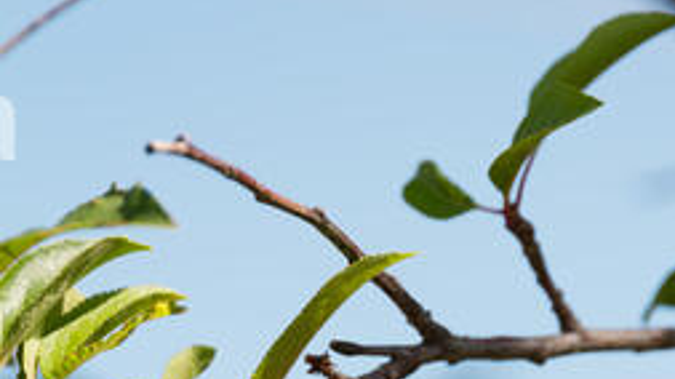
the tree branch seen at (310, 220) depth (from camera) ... 0.460m
